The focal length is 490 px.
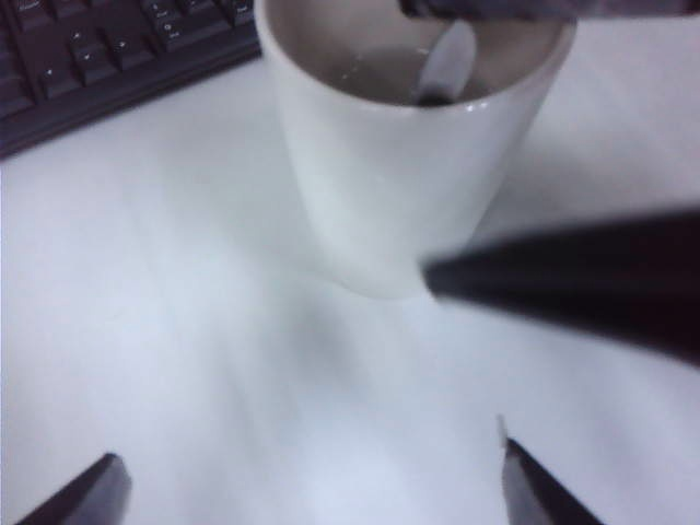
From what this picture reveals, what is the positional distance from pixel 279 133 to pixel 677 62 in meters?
0.233

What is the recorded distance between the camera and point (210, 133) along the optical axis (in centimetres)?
26.2

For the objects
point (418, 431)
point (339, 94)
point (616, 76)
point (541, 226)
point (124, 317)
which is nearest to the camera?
point (339, 94)

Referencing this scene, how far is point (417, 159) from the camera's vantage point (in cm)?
11.4

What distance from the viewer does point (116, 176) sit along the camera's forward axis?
0.249 m

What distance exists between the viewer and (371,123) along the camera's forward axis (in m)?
0.106

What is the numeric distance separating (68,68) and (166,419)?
0.179 meters

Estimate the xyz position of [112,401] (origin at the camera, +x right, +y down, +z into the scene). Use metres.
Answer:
(-0.099, 0.055, 0.200)

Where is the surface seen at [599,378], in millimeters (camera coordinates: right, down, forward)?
(99, 47, 205)

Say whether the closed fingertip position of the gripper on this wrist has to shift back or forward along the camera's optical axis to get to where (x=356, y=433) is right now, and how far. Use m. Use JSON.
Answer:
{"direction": "forward", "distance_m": 0.100}

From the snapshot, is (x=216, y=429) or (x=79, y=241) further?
(x=79, y=241)

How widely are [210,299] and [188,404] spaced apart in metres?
0.046

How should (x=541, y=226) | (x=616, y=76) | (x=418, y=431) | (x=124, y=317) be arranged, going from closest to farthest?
(x=418, y=431), (x=124, y=317), (x=541, y=226), (x=616, y=76)

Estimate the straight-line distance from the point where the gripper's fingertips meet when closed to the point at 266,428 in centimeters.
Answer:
10.8

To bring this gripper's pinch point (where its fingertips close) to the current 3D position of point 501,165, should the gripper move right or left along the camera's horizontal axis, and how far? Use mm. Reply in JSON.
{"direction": "right", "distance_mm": 47}

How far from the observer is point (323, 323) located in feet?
0.707

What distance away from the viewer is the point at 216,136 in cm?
26.1

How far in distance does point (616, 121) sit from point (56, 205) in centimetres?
28.9

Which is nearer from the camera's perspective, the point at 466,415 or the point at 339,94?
the point at 339,94

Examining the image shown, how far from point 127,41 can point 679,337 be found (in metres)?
0.276

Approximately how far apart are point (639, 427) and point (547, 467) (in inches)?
1.63

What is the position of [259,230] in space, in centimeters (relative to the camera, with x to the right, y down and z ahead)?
(-4.7, -1.6, 23.6)

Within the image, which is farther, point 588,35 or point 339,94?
point 588,35

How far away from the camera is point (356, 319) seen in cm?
21.6

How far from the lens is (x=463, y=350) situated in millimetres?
210

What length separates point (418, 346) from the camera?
21.1 centimetres

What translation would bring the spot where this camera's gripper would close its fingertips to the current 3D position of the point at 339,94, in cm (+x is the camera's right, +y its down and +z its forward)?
(0.5, -7.3, 0.9)
